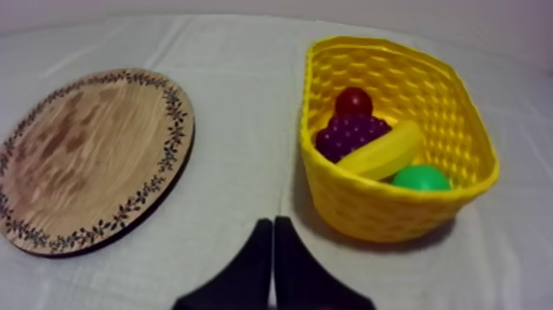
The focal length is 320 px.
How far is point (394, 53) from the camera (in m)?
0.351
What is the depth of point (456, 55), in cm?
54.8
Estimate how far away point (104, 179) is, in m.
0.312
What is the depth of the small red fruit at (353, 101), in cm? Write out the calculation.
Actual size ≈ 4.2 cm
Endpoints: (336, 101), (371, 101)
Size in the image = 371 − 336 = 35 px
Distance from the camera = focal length × actual size ÷ size in the image = 320 × 4.2 ÷ 35 = 38.4 cm
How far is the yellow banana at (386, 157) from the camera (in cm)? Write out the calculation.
Actual size ≈ 3.7 cm
Endpoints: (374, 140), (395, 171)
Size in the image = √((395 − 374)² + (171 − 140)²) = 37 px
Distance from the camera = focal length × actual size ÷ size in the image = 320 × 3.7 ÷ 37 = 32.0 cm
